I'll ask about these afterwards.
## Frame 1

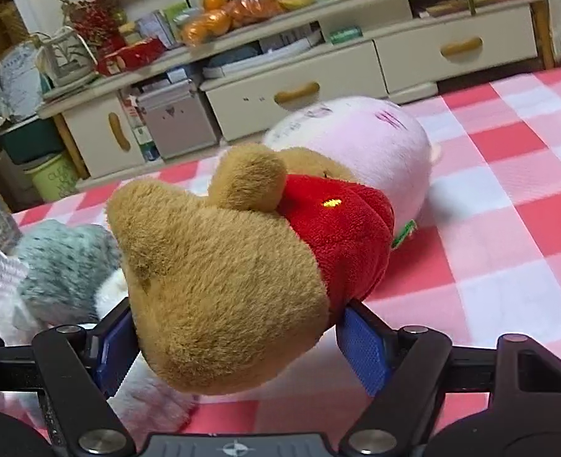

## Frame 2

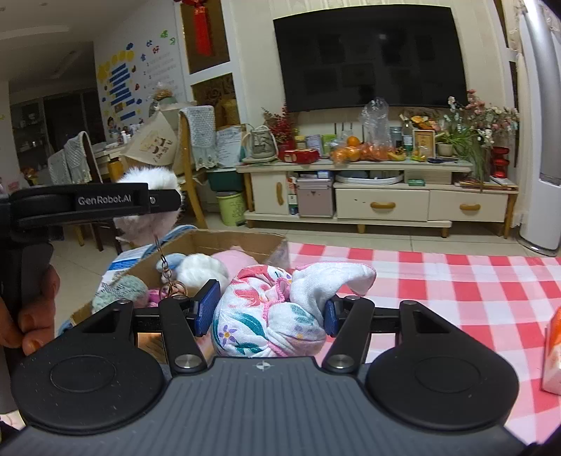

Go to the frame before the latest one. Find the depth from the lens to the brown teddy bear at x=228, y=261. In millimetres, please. ~112 mm
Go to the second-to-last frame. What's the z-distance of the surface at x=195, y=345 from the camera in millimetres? ~110 mm
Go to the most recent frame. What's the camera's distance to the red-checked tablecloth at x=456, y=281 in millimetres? ~390 mm
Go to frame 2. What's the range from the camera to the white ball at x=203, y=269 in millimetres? ~302 mm
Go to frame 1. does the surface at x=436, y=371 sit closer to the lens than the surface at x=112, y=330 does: Yes
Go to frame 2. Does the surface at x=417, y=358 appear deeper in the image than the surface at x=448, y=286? No
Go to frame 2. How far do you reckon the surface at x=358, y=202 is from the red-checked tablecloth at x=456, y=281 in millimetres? ~1153 mm
